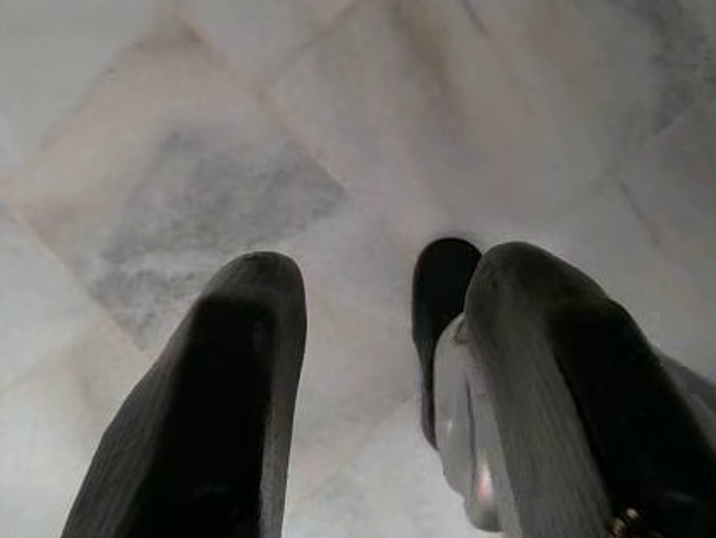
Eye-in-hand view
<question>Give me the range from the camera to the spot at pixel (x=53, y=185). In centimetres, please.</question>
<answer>Depth: 68.6 cm.</answer>
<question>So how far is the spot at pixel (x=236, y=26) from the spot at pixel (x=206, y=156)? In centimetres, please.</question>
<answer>I'd say 13.5 cm.</answer>
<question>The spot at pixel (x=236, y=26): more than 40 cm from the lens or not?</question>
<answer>Yes</answer>
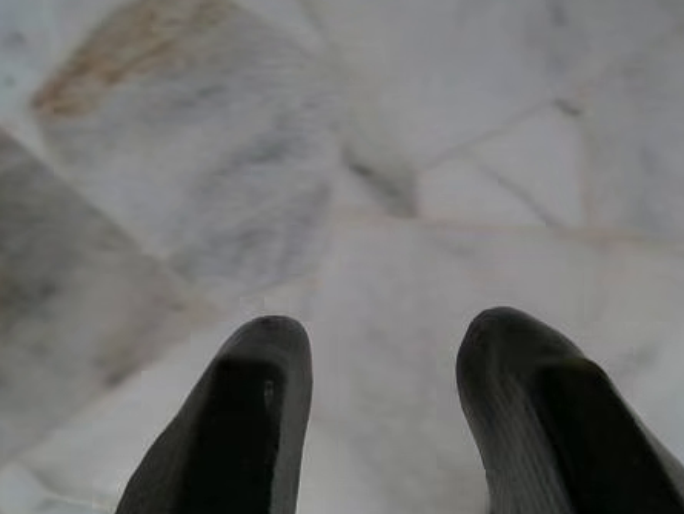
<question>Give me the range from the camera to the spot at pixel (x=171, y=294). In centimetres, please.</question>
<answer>Depth: 78.9 cm.</answer>
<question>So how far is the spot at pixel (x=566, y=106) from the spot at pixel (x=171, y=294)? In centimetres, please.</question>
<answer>I'd say 56.7 cm.</answer>
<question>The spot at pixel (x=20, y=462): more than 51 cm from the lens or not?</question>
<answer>Yes</answer>
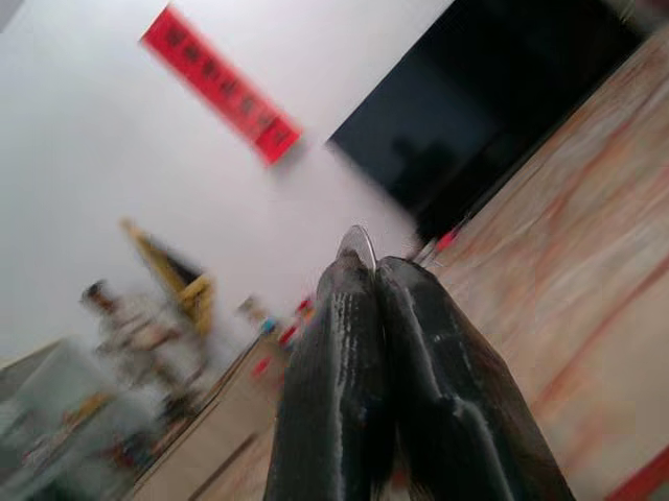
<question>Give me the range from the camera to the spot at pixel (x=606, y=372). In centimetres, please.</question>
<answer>Depth: 35.4 cm.</answer>
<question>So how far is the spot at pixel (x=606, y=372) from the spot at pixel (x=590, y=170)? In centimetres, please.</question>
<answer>I'd say 46.5 cm.</answer>
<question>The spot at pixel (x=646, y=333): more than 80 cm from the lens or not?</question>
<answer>No</answer>
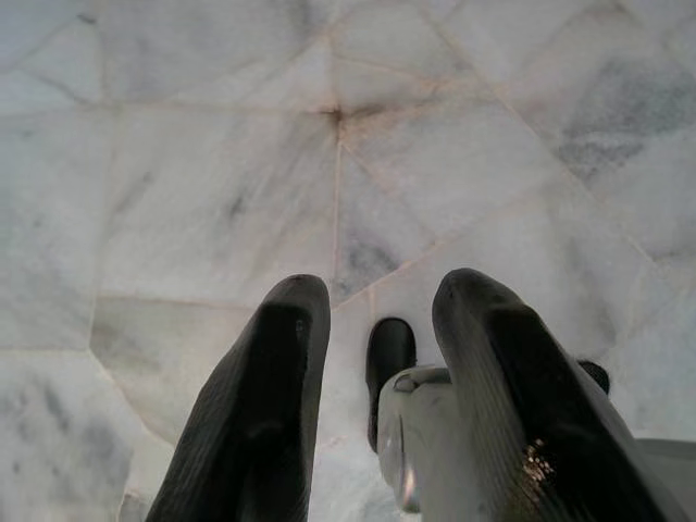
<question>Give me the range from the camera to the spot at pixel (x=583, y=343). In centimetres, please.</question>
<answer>Depth: 67.2 cm.</answer>
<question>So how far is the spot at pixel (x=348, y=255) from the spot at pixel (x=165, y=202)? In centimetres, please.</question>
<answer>I'd say 31.7 cm.</answer>
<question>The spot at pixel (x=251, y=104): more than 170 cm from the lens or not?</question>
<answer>No</answer>
